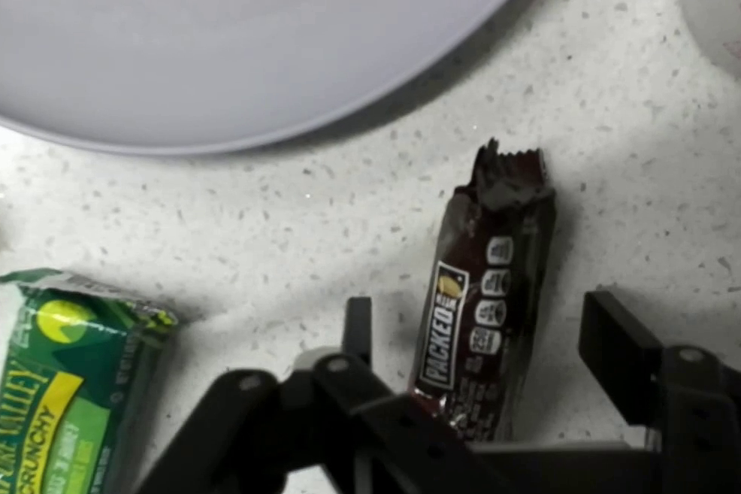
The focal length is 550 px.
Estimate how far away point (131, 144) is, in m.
0.16
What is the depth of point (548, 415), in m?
0.18
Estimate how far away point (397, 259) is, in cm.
17.2
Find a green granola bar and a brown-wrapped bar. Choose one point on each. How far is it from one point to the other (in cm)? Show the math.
Green granola bar: at (91, 333), depth ≈ 16.4 cm
Brown-wrapped bar: at (475, 343), depth ≈ 14.7 cm
Gap across the image ≈ 11.2 cm
Depth gap = 16.4 − 14.7 = 1.7 cm
Distance = √(gap across the image² + depth gap²) = √(11.2² + 1.7²) = 11.3 cm
